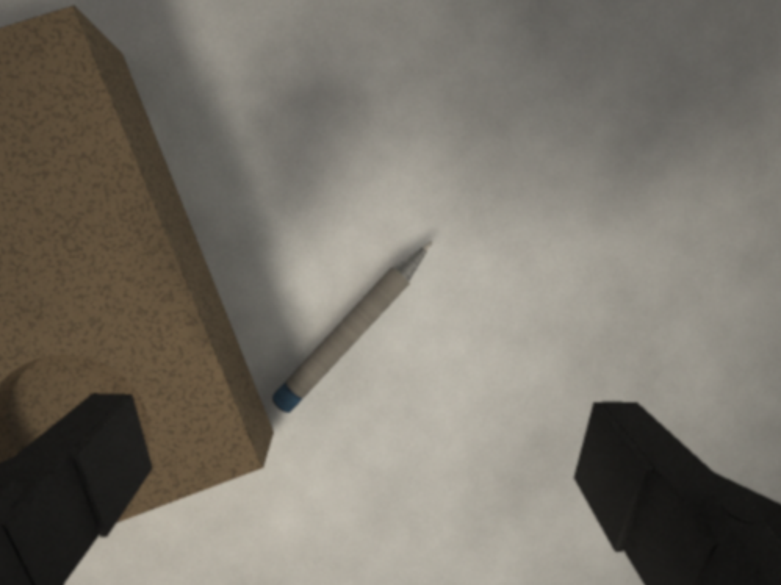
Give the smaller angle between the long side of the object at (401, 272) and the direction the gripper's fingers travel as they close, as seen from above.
47°
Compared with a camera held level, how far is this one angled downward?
80°
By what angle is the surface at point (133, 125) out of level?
90°
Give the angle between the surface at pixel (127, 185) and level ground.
0°
